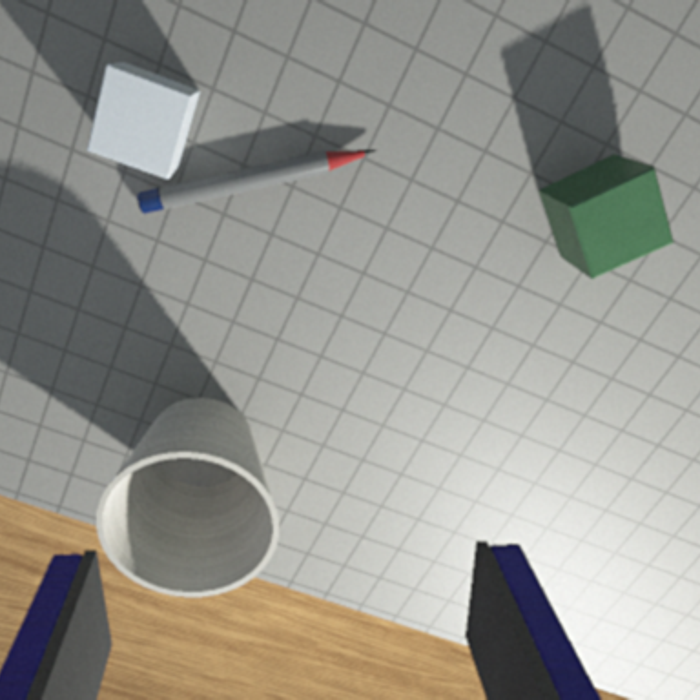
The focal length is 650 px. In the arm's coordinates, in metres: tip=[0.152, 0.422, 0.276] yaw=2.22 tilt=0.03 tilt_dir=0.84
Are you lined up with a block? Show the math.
Block: pixel (607, 214)
Spot straight below the gripper: (274, 243)
Offset right in the image ≈ 0.149 m
Offset up in the image ≈ 0.020 m
Image right, in the arm's axes = (cos(yaw), sin(yaw)) = (cos(2.22), sin(2.22)) = (-0.605, 0.797)
Image up, in the arm's axes = (-sin(yaw), cos(yaw)) = (-0.797, -0.605)
Move = offset right × image right + offset up × image up = 0.149 × (-0.605, 0.797) + 0.020 × (-0.797, -0.605) = (-0.106, 0.107) m
Target = tip + move = (0.152, 0.422) + (-0.106, 0.107) = (0.046, 0.529) m
Distance to move = √((-0.106)² + 0.107²) = 0.151 m
Lined up (within 0.02 m)? 0.151 ≥ 0.02, so no
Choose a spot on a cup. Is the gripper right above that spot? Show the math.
Cup: pixel (190, 504)
Spot straight below the gripper: (274, 243)
Offset right in the image ≈ -0.054 m
Offset up in the image ≈ -0.150 m
Image right, in the arm's axes = (cos(yaw), sin(yaw)) = (cos(2.22), sin(2.22)) = (-0.605, 0.797)
Image up, in the arm's axes = (-sin(yaw), cos(yaw)) = (-0.797, -0.605)
Move = offset right × image right + offset up × image up = -0.054 × (-0.605, 0.797) + (-0.150) × (-0.797, -0.605) = (0.152, 0.048) m
Target = tip + move = (0.152, 0.422) + (0.152, 0.048) = (0.304, 0.470) m
Distance to move = √(0.152² + 0.048²) = 0.159 m
Lined up (within 0.02 m)? 0.159 ≥ 0.02, so no
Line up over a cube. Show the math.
Cube: pixel (143, 119)
Spot straight below the gripper: (274, 243)
Offset right in the image ≈ -0.053 m
Offset up in the image ≈ 0.066 m
Image right, in the arm's axes = (cos(yaw), sin(yaw)) = (cos(2.22), sin(2.22)) = (-0.605, 0.797)
Image up, in the arm's axes = (-sin(yaw), cos(yaw)) = (-0.797, -0.605)
Move = offset right × image right + offset up × image up = -0.053 × (-0.605, 0.797) + 0.066 × (-0.797, -0.605) = (-0.021, -0.082) m
Target = tip + move = (0.152, 0.422) + (-0.021, -0.082) = (0.131, 0.340) m
Distance to move = √((-0.021)² + (-0.082)²) = 0.085 m
Lined up before the move (within 0.02 m)? 0.085 ≥ 0.02, so no
